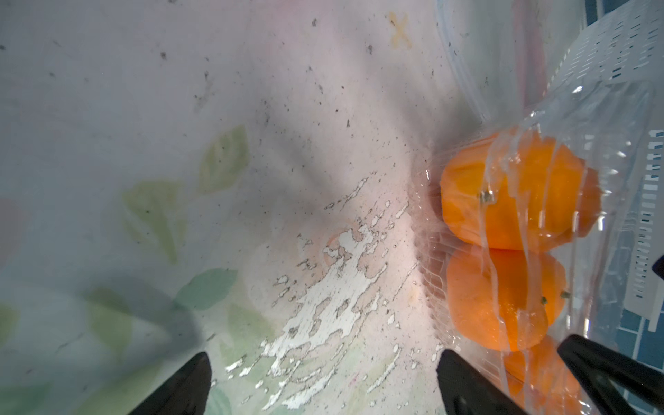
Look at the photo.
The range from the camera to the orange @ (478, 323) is 16.4 centimeters.
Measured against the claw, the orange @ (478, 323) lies right.
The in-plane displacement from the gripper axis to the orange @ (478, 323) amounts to 10.9 centimeters to the right and 4.6 centimeters down.
